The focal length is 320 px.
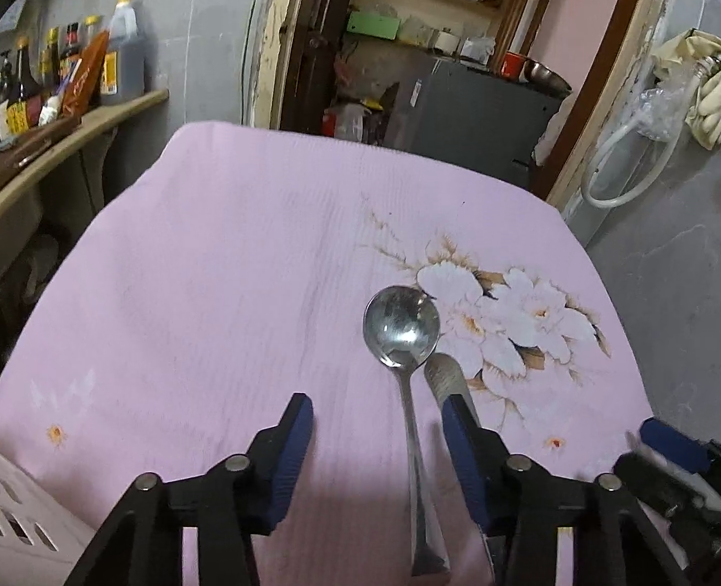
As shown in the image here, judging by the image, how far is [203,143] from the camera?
285 mm

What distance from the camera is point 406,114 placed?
1008 millimetres

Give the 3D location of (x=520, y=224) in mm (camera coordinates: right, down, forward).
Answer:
(168, -76, 308)

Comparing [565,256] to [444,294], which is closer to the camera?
[444,294]

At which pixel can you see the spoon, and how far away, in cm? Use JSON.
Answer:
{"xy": [402, 328], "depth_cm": 16.8}

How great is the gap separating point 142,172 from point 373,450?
2.761 ft

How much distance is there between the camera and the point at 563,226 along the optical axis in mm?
328

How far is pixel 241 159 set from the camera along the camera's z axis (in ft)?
0.908

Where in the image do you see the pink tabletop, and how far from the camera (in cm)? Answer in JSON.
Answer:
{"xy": [215, 279], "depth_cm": 18.1}

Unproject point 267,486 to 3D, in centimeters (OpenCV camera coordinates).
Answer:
(-2.5, 4.9, 7.0)

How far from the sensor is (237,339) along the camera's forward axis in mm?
158

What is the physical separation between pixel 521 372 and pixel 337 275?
0.431 feet

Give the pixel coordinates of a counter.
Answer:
(62, 147)

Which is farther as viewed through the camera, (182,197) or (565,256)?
(565,256)

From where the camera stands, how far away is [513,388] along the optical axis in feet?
0.548

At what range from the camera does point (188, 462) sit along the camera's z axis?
4.32 inches

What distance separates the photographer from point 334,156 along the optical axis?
0.313m

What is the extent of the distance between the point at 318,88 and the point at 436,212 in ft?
3.984

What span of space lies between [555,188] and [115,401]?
0.870 m

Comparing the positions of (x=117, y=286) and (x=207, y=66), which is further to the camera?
(x=207, y=66)
